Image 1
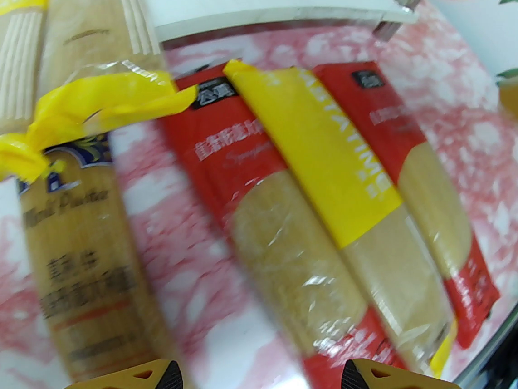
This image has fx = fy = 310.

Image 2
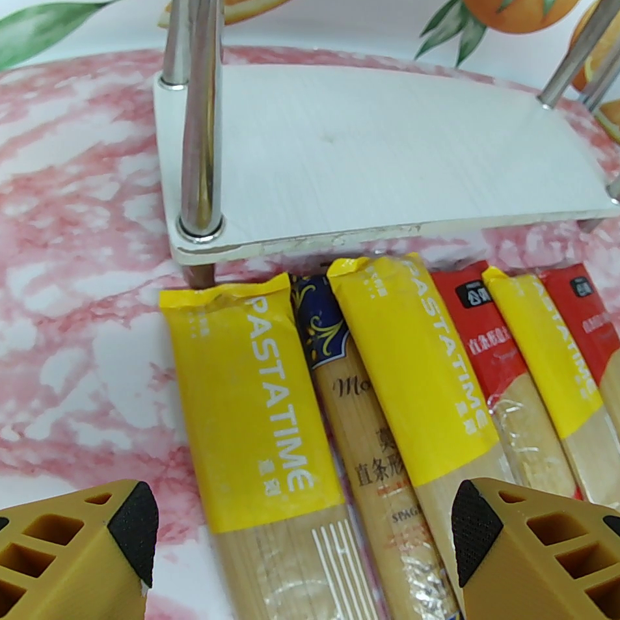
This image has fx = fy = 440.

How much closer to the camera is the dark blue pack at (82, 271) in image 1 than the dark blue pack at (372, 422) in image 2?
109 mm

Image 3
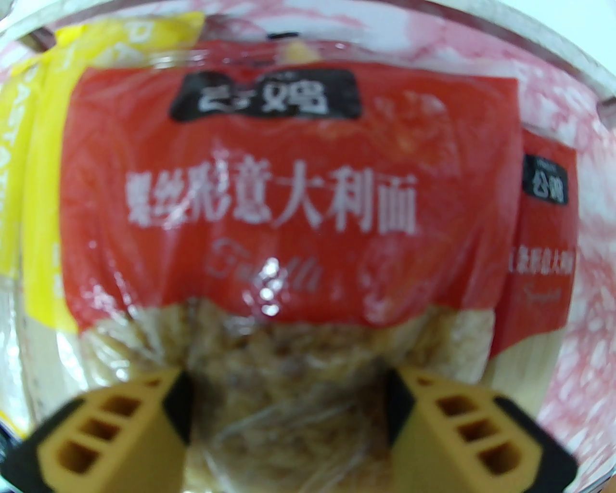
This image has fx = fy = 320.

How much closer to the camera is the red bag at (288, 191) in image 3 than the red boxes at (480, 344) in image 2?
231 mm

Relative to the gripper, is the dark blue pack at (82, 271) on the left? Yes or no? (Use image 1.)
yes

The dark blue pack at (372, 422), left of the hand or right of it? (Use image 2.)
right

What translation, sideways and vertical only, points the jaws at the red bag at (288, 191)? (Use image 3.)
2 mm left, then 59 mm up

